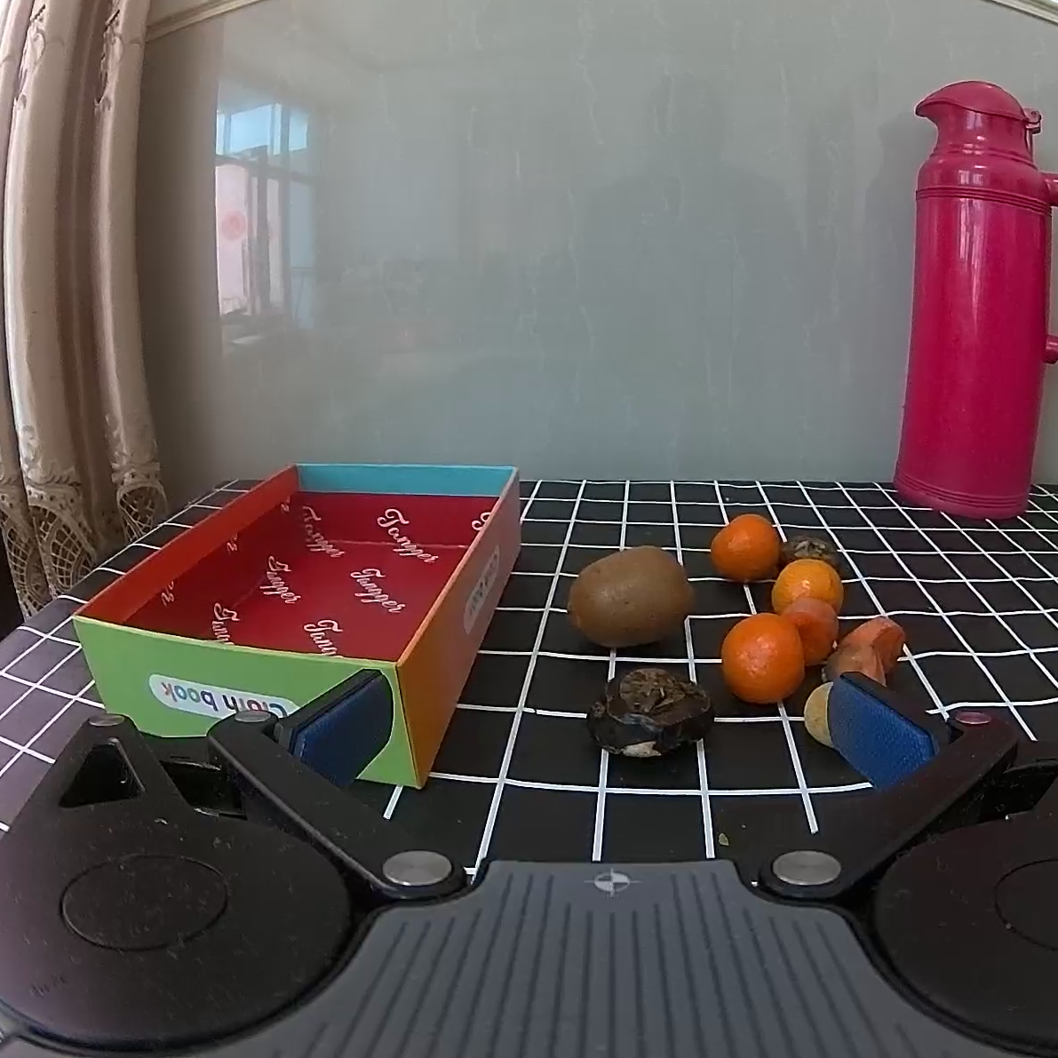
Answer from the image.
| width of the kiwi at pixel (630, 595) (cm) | 6 |
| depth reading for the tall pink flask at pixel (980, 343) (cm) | 49 |
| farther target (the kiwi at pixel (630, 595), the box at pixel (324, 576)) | box |
